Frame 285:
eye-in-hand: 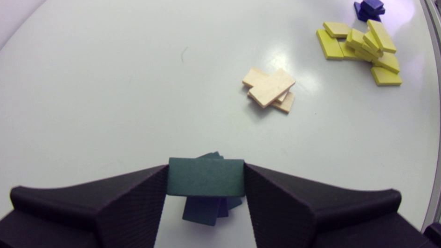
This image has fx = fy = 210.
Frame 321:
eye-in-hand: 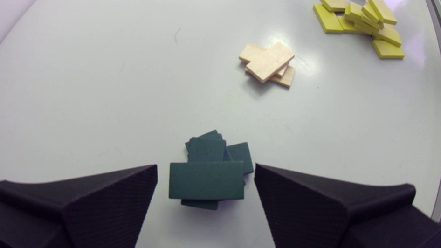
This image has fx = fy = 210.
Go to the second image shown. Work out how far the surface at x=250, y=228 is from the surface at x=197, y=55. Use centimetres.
It's about 15.2cm.
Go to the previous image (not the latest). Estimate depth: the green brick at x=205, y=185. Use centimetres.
Somewhere near 13.6cm.
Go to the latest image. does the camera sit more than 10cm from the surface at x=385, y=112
Yes
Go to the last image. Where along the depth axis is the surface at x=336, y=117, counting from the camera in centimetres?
Roughly 15.3cm.
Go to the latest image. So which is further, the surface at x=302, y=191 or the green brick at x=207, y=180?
The green brick at x=207, y=180 is further away.
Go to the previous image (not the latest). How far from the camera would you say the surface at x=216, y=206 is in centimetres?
About 12.7cm.
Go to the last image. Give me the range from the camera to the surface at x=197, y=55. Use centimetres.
Approximately 18.7cm.
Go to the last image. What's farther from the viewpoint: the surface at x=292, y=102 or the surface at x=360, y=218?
Farther: the surface at x=292, y=102
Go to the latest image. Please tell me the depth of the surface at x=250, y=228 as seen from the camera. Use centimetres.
Roughly 13.3cm.
